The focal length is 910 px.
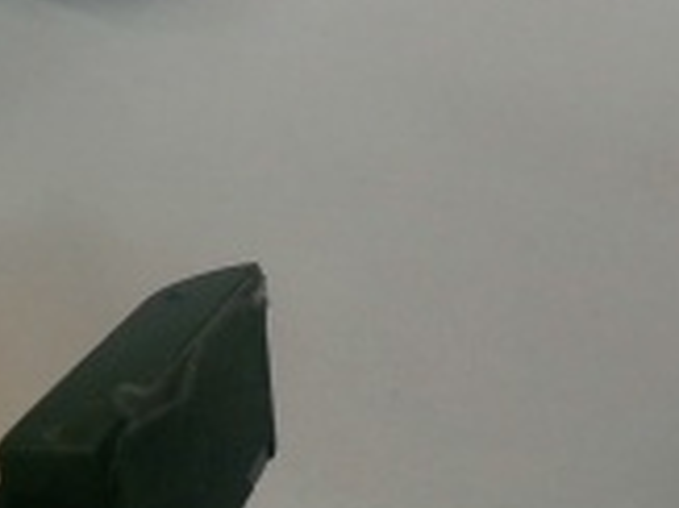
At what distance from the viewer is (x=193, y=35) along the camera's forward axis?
10.48 inches

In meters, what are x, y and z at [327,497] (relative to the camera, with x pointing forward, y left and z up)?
(0.180, 0.002, -0.048)

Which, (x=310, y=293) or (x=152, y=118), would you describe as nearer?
(x=310, y=293)

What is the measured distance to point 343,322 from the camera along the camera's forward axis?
7.94 inches

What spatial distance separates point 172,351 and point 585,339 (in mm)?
123

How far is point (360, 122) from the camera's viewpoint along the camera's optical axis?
0.234 m

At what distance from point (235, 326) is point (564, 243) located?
12.5 cm

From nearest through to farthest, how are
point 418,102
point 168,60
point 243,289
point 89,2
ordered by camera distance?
1. point 243,289
2. point 418,102
3. point 168,60
4. point 89,2

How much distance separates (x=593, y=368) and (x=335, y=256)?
0.065m

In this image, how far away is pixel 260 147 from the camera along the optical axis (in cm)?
23.6

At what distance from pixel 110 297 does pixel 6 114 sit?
0.073 metres

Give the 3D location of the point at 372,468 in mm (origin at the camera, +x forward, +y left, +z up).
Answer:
(181, -7, -43)

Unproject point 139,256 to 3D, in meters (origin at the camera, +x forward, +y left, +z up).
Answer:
(0.225, 0.045, -0.001)

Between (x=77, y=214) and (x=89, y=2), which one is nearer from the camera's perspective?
(x=77, y=214)

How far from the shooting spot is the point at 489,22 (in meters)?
0.245

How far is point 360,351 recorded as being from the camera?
0.197 meters

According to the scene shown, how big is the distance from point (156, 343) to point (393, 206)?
13.6 centimetres

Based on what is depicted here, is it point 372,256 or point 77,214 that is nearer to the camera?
point 372,256

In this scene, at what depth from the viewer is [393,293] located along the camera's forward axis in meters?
0.203

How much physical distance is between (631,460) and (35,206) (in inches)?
6.17

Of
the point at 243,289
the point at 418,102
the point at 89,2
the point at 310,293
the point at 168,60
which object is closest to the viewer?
the point at 243,289

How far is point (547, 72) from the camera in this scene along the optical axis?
231 mm

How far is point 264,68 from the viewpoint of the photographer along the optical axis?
0.253 m
